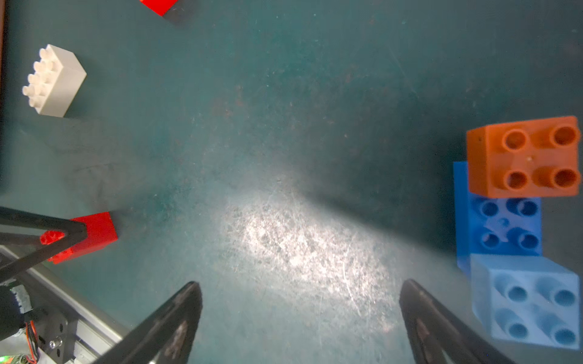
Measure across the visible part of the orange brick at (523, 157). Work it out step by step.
True span: about 3.2 cm
Endpoints: (522, 121), (525, 197)
Span in the image = sqrt((525 - 522)^2 + (197 - 121)^2) = 76 px
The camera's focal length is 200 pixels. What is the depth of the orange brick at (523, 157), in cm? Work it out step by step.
Depth = focal length * true span / span in the image = 200 * 3.2 / 76 = 8.4 cm
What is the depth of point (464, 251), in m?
0.12
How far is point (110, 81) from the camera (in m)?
0.22
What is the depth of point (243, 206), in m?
0.18
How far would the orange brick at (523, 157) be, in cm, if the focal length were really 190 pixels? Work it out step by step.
Depth = focal length * true span / span in the image = 190 * 3.2 / 76 = 8.0 cm
